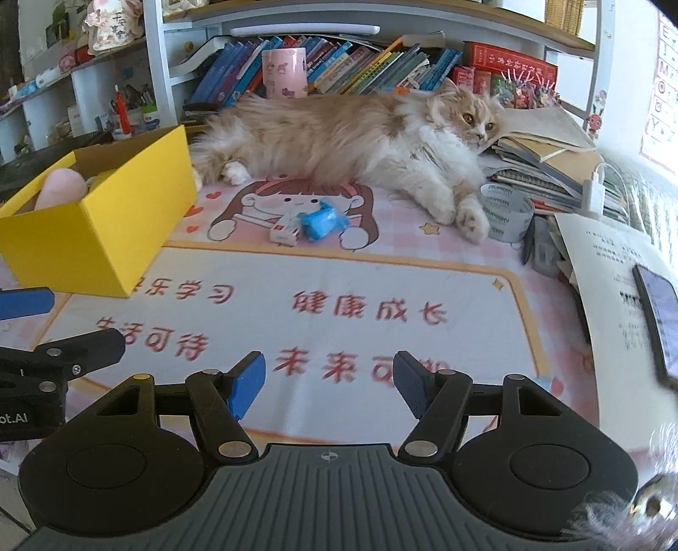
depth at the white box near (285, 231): 33.2 centimetres
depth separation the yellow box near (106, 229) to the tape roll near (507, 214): 8.5 centimetres
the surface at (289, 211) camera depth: 39.1 centimetres
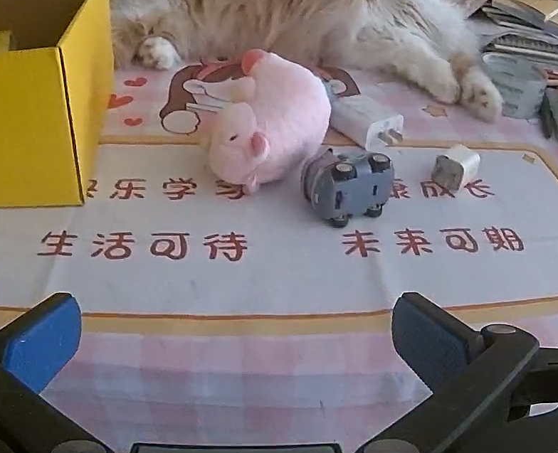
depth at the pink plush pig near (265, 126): 35.0 centimetres
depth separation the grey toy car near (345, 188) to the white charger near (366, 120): 8.8 centimetres
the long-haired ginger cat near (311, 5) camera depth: 54.0 centimetres
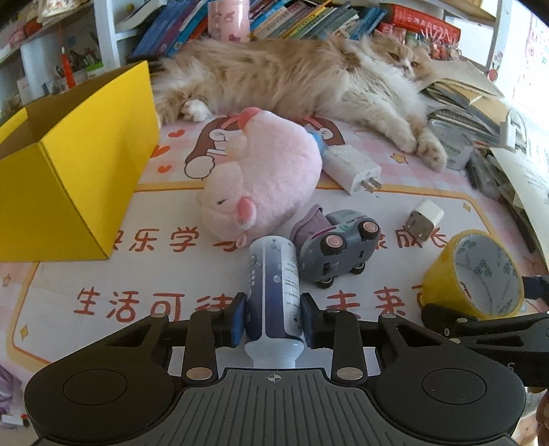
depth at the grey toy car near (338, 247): 15.0 centimetres
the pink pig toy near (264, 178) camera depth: 16.4 centimetres
